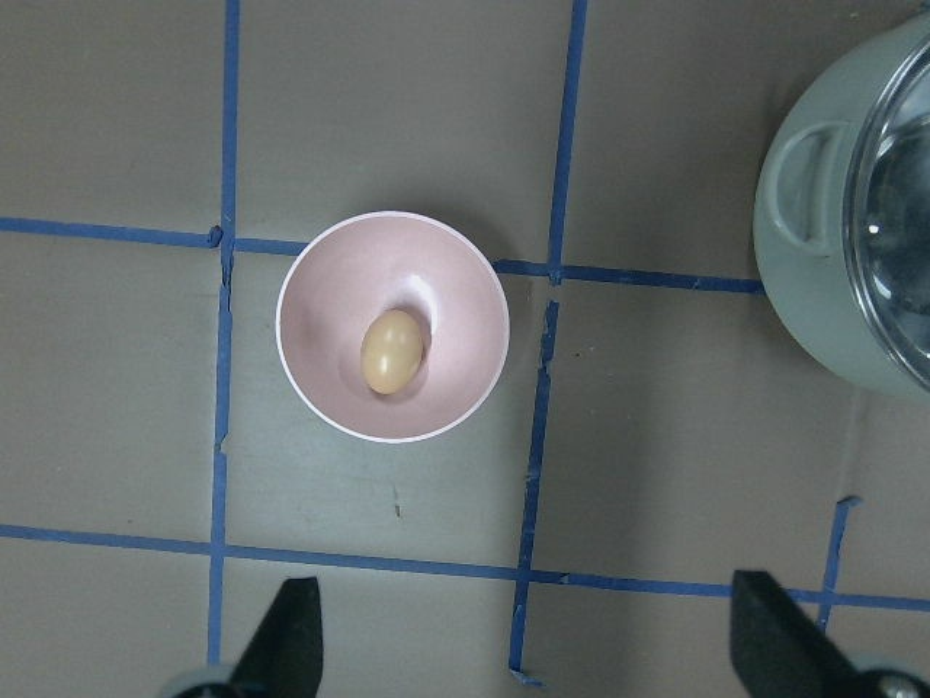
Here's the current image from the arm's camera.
Input: Are my fingertips within 200 mm of the bowl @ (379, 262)?
Output: Nope
Input: What's the offset between my fingertips and the egg, per axis of my own frame, in mm? Answer in a sentence.
Output: Reaching the egg means the fingers travel 65 mm left, 29 mm up and 308 mm forward.
